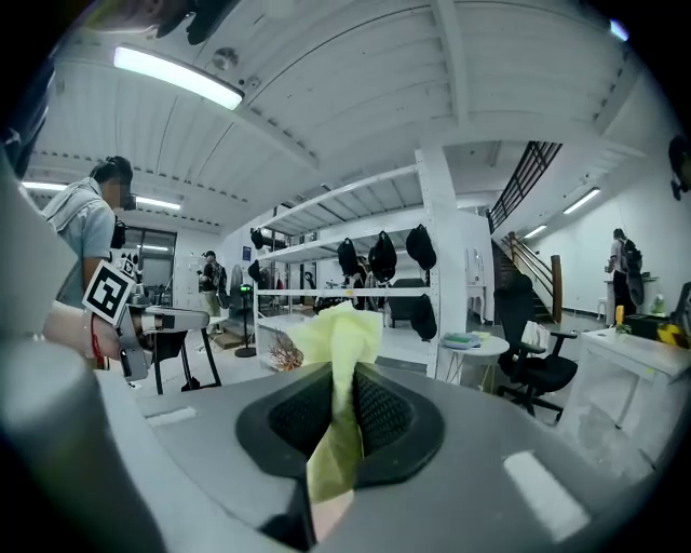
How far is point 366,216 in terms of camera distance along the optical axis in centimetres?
180.1

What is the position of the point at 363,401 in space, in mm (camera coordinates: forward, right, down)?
(84, 11, 73)

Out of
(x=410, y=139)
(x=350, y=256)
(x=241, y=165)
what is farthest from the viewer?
(x=241, y=165)

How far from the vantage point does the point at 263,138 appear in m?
1.367

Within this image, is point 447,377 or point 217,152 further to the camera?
point 217,152

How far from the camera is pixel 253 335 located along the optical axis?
2.692 meters

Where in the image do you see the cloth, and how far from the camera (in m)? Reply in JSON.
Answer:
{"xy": [340, 334], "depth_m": 0.104}

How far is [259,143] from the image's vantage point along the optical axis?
1.580 metres

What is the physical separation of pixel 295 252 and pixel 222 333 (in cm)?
256.3

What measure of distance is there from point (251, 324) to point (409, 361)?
3.301m

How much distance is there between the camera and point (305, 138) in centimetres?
164.5

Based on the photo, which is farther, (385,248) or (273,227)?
(273,227)

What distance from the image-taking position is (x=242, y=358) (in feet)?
6.759

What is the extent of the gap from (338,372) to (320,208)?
66.74 inches

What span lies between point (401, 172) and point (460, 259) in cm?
82.1

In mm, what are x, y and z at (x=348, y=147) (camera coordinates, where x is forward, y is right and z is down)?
(1831, 45, -1774)

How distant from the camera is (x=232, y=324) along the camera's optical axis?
3.221m

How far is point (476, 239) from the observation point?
2.704m
